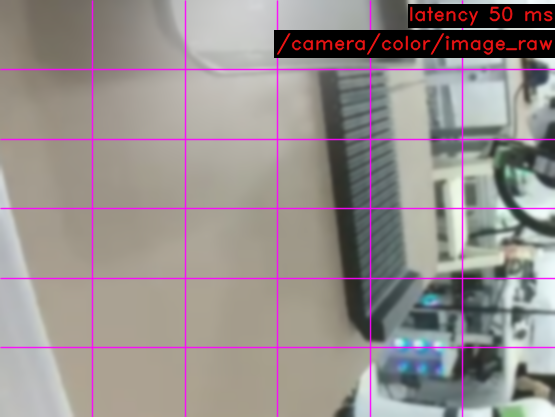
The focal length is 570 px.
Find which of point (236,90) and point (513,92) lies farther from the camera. The more distant is point (513,92).
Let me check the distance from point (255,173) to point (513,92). Around 2.140 m, point to point.
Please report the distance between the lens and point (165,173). It's roughly 0.430 m from the lens.
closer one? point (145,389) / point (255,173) I'd say point (145,389).
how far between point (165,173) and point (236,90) 0.126 m or so.
